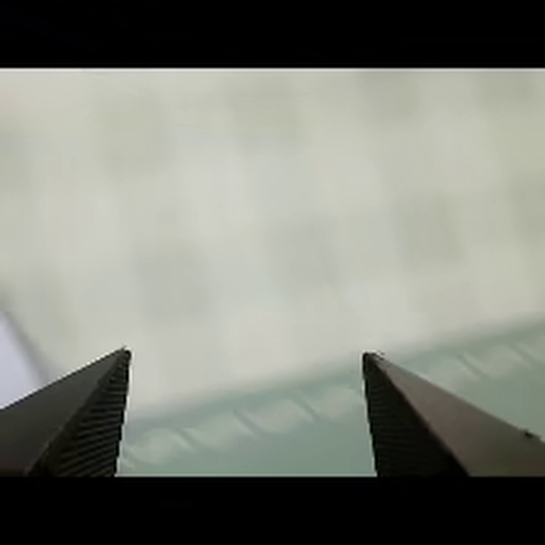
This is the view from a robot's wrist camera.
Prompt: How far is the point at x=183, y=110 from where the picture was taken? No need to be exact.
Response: 315 millimeters

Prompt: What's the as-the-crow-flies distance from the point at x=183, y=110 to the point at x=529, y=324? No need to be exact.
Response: 231 millimeters

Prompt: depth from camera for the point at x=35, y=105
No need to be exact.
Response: 307 millimeters

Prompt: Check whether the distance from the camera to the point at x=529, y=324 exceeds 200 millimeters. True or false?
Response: True

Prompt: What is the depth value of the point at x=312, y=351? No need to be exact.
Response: 322 millimeters

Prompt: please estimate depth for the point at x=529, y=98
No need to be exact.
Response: 346 millimeters

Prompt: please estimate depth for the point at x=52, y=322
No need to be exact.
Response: 305 millimeters

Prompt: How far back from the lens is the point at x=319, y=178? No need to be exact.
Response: 326 millimeters

